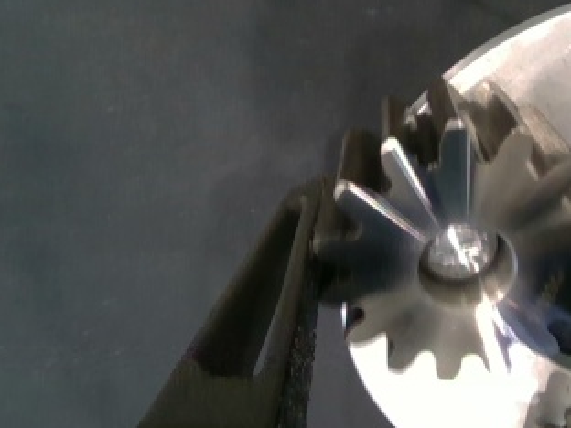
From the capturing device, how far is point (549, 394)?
0.473ft

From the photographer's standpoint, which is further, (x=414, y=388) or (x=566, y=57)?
(x=414, y=388)

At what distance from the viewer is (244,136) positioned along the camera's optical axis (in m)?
0.13

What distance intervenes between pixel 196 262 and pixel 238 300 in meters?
0.06

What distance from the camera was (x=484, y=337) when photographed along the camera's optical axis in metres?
0.10

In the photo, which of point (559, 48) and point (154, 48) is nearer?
point (559, 48)

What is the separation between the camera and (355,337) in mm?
105

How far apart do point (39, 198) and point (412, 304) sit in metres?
0.09

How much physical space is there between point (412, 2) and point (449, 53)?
0.041 ft

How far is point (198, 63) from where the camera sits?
4.93 inches

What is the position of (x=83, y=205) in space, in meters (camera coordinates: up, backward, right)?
(0.002, -0.143, -0.044)

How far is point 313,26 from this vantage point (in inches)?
4.67

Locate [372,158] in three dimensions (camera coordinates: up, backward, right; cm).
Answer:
(1.0, -10.5, 1.6)

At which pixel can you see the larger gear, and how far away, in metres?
[447, 247], 0.096 metres

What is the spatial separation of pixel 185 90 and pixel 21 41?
0.03m

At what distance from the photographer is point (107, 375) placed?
0.542 ft

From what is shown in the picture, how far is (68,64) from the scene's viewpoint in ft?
0.42

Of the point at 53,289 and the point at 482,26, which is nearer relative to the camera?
the point at 482,26
